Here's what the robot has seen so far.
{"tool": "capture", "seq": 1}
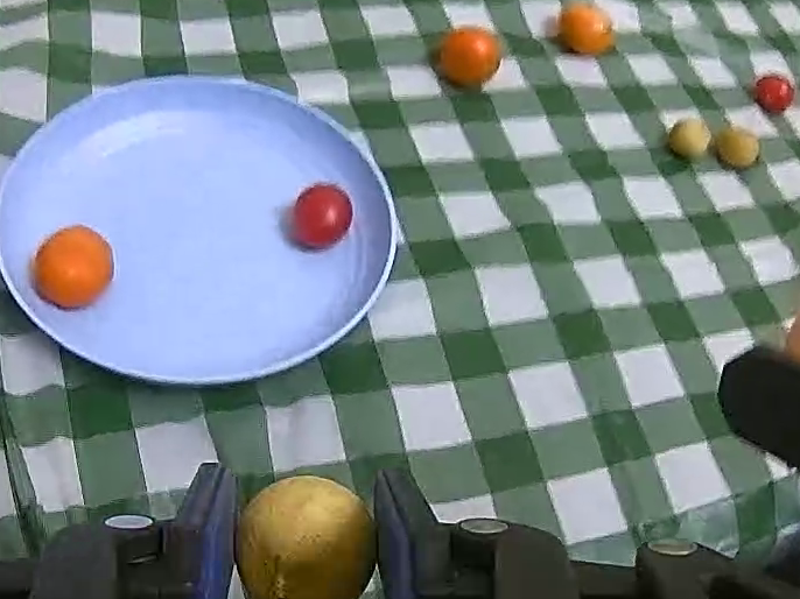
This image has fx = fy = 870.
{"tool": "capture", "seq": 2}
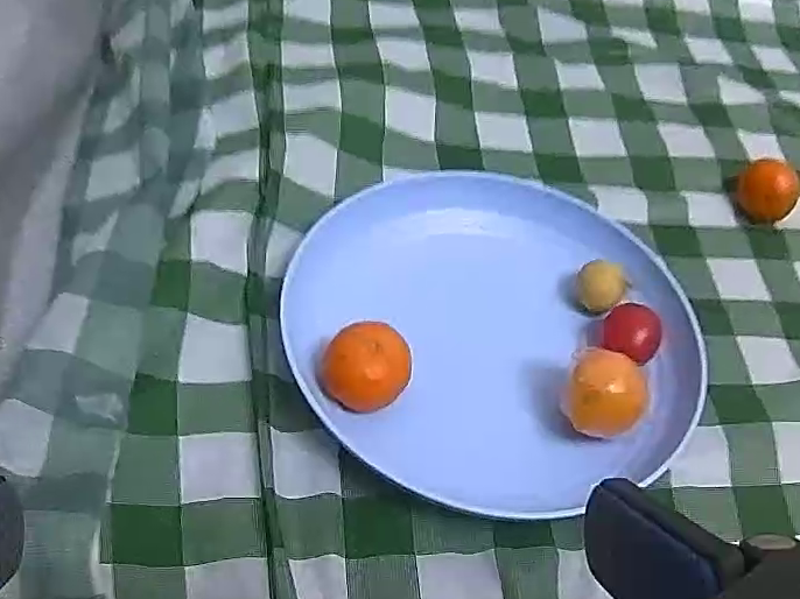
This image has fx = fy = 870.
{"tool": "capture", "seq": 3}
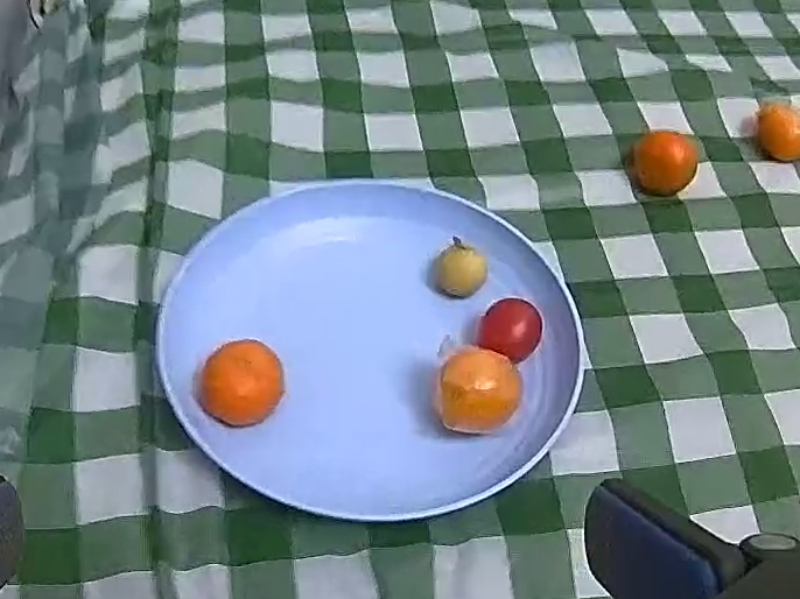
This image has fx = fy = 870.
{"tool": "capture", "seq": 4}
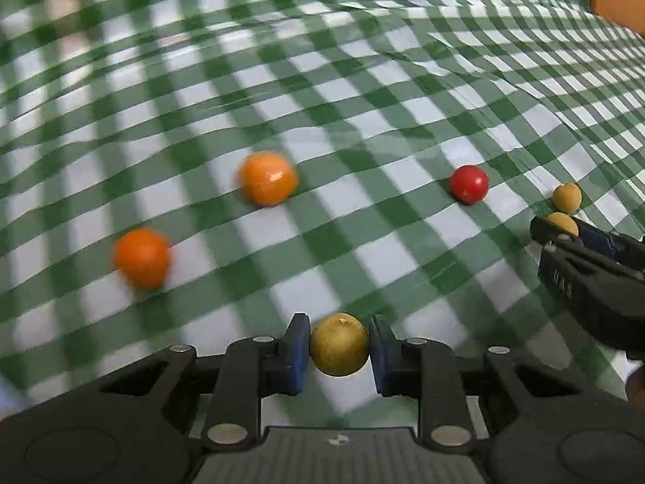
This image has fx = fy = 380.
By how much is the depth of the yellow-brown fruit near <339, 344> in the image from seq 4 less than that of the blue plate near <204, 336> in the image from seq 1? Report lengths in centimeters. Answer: 27.0 cm.
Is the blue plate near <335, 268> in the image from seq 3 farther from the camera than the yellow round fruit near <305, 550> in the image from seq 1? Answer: Yes.
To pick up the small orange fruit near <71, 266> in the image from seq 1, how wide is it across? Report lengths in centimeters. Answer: 3.7 cm.
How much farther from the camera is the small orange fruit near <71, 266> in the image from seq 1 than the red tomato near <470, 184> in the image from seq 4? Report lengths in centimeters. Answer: 11.3 cm.
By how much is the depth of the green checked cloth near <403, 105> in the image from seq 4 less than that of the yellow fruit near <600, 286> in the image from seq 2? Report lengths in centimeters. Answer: 6.5 cm.
